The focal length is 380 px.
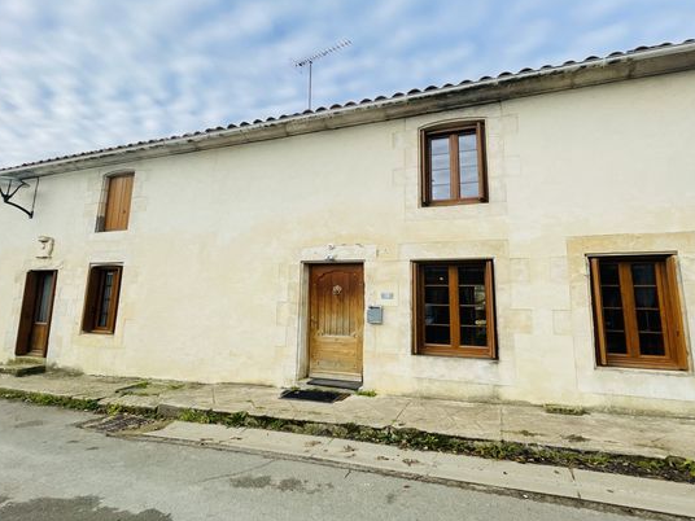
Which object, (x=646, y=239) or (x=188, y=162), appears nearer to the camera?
(x=646, y=239)

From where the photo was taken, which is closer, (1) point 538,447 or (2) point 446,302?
(1) point 538,447

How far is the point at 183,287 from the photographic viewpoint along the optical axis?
712 cm

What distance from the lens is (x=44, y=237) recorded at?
8.33 m

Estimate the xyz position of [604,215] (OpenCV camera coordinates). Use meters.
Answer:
(3.40, -0.60, 5.06)

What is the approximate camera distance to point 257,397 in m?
5.61

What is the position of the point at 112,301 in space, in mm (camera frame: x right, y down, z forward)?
(-4792, 822, 7680)

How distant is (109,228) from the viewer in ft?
26.6

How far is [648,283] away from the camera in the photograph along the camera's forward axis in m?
4.97

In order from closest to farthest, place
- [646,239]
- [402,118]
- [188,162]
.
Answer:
[646,239], [402,118], [188,162]

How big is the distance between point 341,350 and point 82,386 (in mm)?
4533

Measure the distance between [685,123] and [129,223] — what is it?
9387mm

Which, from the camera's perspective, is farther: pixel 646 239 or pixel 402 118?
pixel 402 118

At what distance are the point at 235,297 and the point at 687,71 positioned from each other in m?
7.39

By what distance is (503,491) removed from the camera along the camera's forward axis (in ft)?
10.1

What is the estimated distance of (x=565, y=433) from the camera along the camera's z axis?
4.00 metres

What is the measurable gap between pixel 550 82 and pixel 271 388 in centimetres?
619

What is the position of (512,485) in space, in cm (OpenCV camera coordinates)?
(135, 183, 314)

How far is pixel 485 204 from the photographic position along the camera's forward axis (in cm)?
558

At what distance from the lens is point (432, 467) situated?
3504 mm

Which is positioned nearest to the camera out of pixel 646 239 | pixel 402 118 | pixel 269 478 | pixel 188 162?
pixel 269 478

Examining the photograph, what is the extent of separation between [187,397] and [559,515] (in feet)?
16.0

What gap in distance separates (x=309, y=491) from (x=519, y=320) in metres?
3.54
